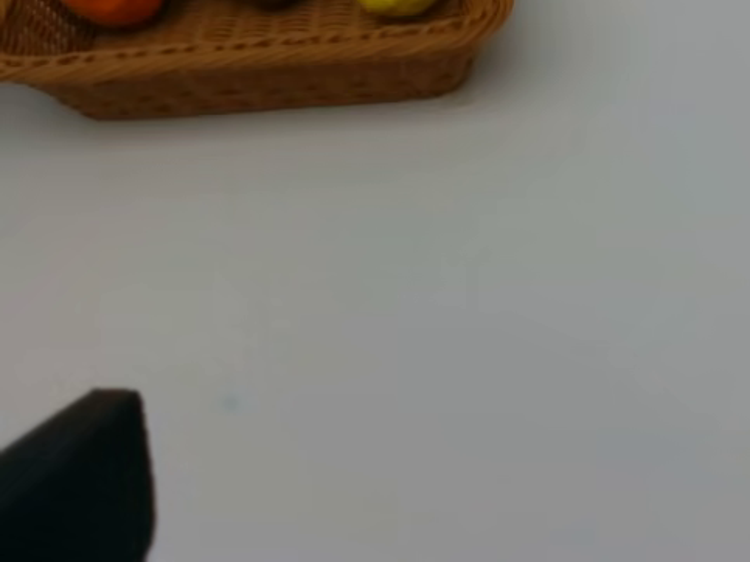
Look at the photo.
Q1. How much distance separates the camera from the orange-tan basket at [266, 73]? Measure in inches. Answer in JSON.
A1. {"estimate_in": 20.3}

Q2. Tell me which way, left or right, the TCP should go for the orange-tan basket. Answer in JSON.
A2. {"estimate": "left"}

